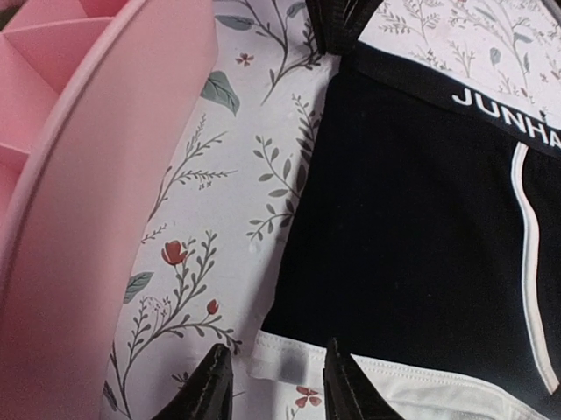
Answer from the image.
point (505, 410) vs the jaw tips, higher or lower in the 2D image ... lower
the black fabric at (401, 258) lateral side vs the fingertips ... right
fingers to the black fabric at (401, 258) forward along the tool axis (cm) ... 4.0
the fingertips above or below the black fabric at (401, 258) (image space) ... below
